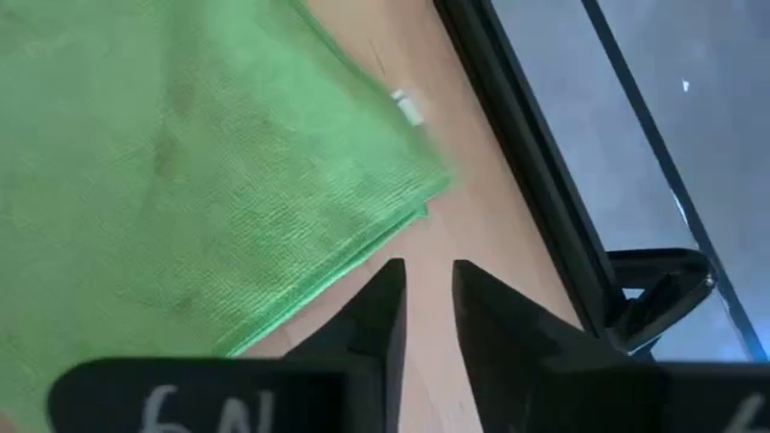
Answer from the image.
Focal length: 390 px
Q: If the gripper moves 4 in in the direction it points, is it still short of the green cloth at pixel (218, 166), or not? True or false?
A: false
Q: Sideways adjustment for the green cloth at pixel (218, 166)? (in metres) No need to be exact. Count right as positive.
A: -0.09
